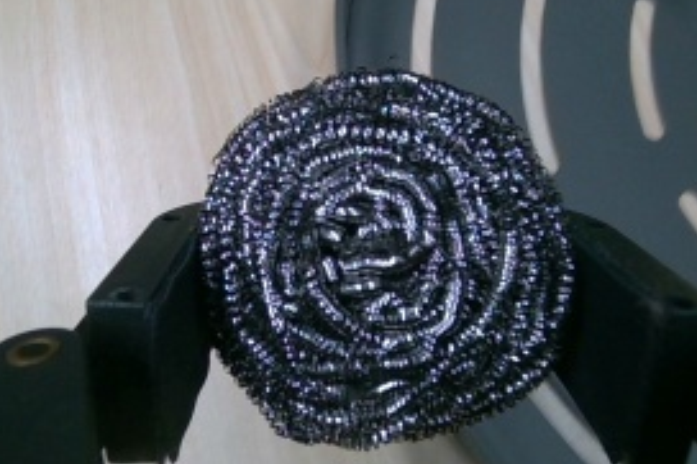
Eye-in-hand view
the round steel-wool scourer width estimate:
4.4cm
